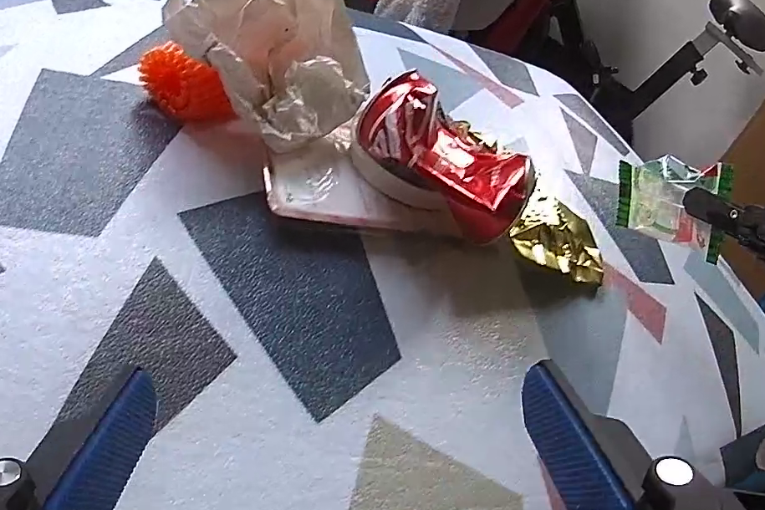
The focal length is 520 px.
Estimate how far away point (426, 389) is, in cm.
23.2
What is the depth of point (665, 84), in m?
1.15
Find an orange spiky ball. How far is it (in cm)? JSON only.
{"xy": [179, 83], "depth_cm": 29.3}
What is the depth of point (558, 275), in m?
0.33
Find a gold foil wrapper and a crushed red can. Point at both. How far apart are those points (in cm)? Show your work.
Gold foil wrapper: pixel (546, 233), depth ≈ 32.2 cm
Crushed red can: pixel (415, 155), depth ≈ 25.3 cm
Offset in the image plane ≈ 10.8 cm
Depth offset = 32.2 - 25.3 = 6.9 cm
Distance = sqrt(offset in the image plane^2 + depth offset^2) = sqrt(10.8^2 + 6.9^2) = 12.8 cm
